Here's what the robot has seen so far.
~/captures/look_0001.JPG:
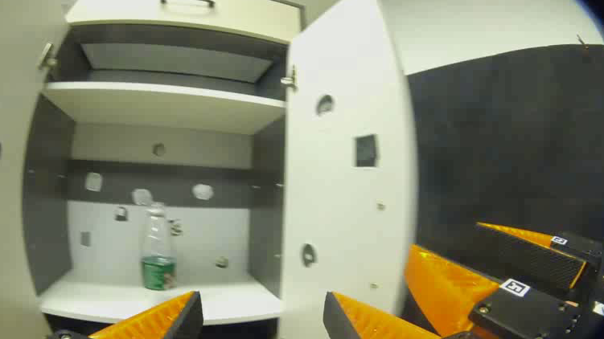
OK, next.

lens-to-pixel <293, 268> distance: 36.5 centimeters
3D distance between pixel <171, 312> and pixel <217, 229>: 50.6 centimeters
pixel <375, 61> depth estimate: 26.4 centimeters
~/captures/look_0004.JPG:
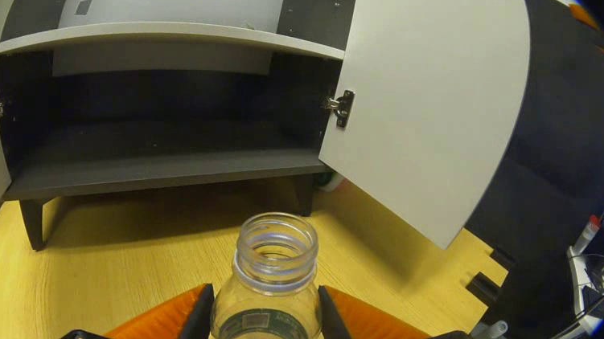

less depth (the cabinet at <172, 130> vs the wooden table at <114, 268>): the wooden table
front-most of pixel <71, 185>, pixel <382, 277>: pixel <71, 185>
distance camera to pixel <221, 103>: 48.8 centimeters
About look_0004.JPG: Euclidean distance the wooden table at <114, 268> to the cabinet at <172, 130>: 25.4 centimeters
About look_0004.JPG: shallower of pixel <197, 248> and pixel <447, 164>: pixel <447, 164>
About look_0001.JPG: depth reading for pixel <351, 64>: 30.0 centimeters
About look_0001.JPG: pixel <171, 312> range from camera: 10.0 centimeters
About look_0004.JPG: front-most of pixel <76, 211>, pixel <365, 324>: pixel <365, 324>
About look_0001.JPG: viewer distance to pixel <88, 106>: 36.5 centimeters
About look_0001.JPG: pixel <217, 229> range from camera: 58.1 centimeters
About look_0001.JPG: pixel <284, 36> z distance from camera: 42.7 centimeters
